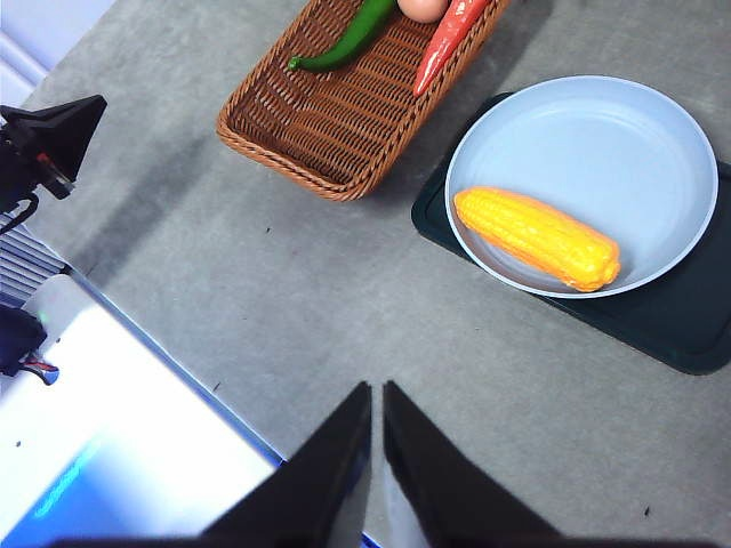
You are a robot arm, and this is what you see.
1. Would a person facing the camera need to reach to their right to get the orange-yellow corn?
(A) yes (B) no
B
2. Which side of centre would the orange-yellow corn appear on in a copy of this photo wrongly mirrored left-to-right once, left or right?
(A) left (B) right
A
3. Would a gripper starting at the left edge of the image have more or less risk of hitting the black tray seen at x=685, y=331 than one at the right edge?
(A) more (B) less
B
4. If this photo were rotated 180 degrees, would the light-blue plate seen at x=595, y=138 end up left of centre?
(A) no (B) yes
B
